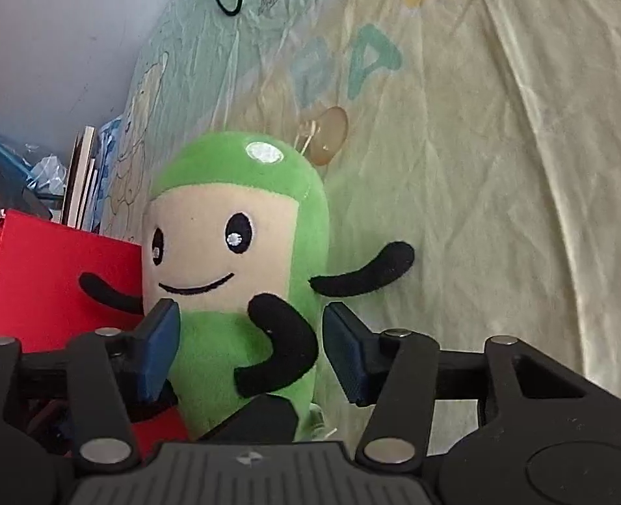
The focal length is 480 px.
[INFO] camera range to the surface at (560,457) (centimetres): 5.7
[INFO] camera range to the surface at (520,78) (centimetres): 14.1
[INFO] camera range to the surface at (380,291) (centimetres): 17.7
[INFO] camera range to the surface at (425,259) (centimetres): 16.3
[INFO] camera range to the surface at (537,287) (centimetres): 12.7
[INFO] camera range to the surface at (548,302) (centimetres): 12.3
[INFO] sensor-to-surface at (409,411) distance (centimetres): 7.2
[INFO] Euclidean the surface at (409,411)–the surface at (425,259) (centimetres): 9.6
